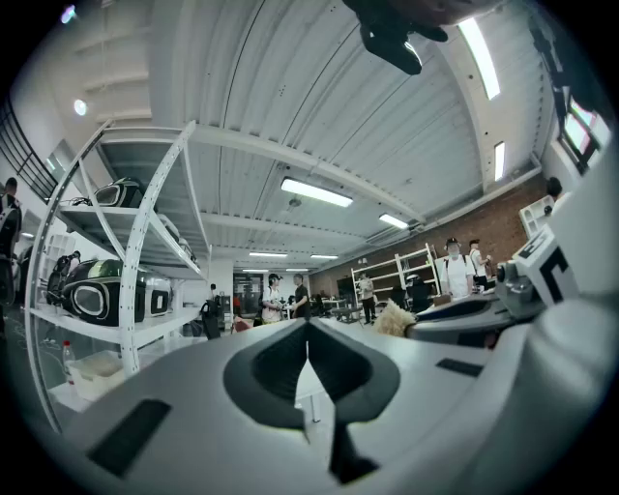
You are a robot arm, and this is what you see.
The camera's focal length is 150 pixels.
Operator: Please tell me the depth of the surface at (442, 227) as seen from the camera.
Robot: 3.50 m
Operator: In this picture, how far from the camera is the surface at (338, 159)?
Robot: 1.90 m
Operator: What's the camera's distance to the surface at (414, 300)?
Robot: 3.30 m
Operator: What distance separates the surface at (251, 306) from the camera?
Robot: 5.46 m
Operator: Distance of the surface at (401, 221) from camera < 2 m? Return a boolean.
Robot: False
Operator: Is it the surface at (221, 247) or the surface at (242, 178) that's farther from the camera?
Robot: The surface at (221, 247)
